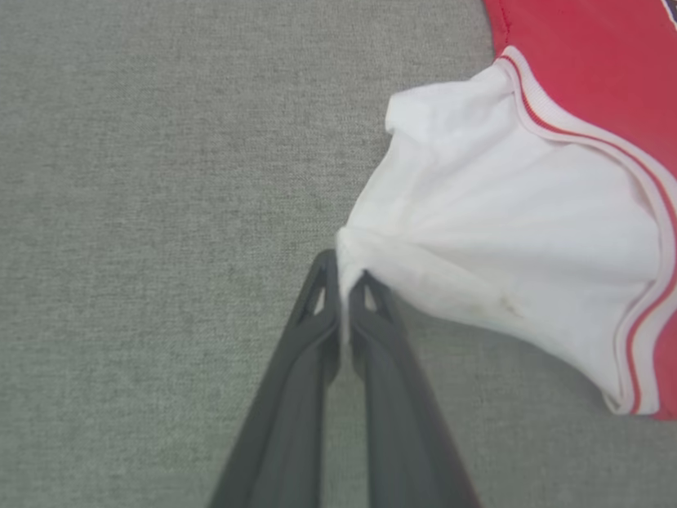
### What distance is the point at column 593, row 453 from the camera at (centimetres)? Tell me briefly.
Around 12.6 centimeters.

### Judge whether the point at column 237, row 291 lies more than 20 centimeters away from the camera.
no

### What's the z-distance of the point at column 432, row 4 from the camera (centimetres)? Tell me briefly.
19.1 centimeters, roughly.

### Which is nearest the camera out of the point at column 519, row 375 and the point at column 238, row 87? Tell me briefly.
I'd say the point at column 519, row 375.

### Depth estimate for the point at column 260, row 244, please. In centimetres, please. Tell me briefly.
Around 14.9 centimeters.

